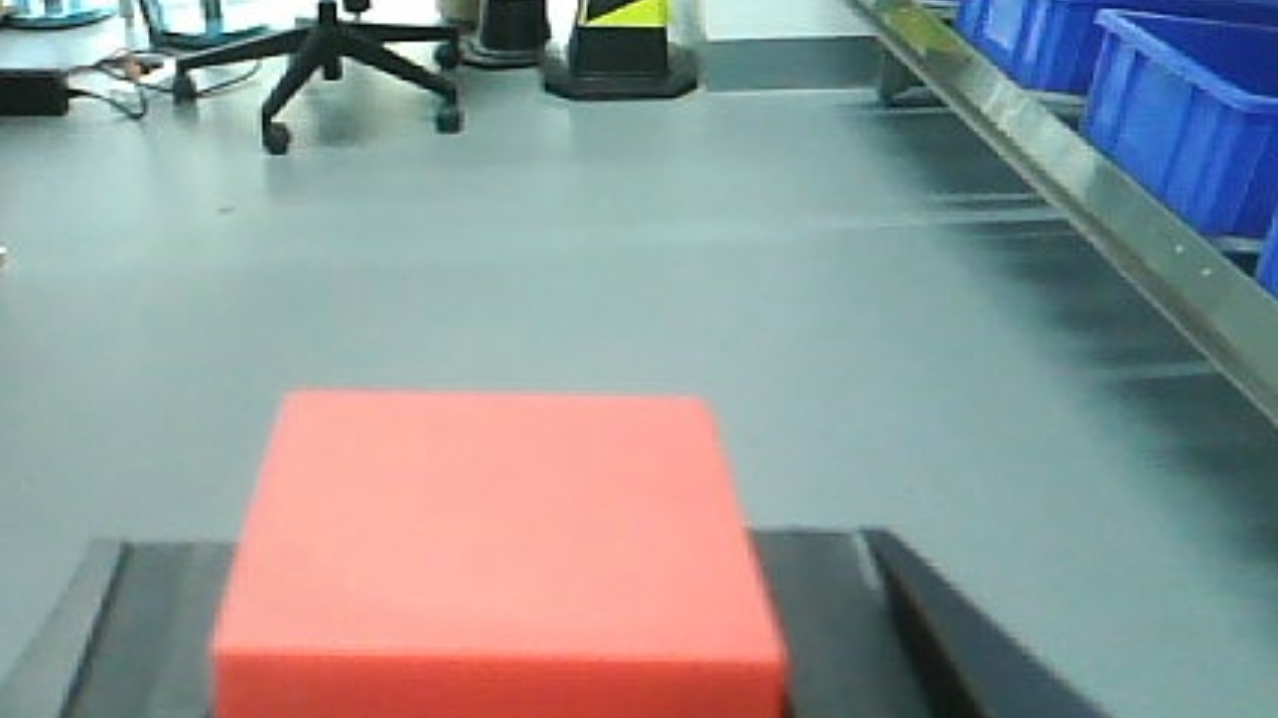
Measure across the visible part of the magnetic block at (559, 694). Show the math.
Physical size: about 3.2 cm
Opposite edges: (215, 694), (781, 694)
Apparent size = 781 - 215 = 566 px
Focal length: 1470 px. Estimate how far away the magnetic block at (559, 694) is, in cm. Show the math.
Distance = focal length * physical size / apparent size = 1470 * 3.2 / 566 = 8.3 cm
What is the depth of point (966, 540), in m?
1.715
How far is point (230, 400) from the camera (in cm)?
205.0
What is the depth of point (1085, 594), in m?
1.624
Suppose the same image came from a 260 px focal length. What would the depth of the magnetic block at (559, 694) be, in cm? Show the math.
Distance = focal length * physical size / apparent size = 260 * 3.2 / 566 = 1.5 cm
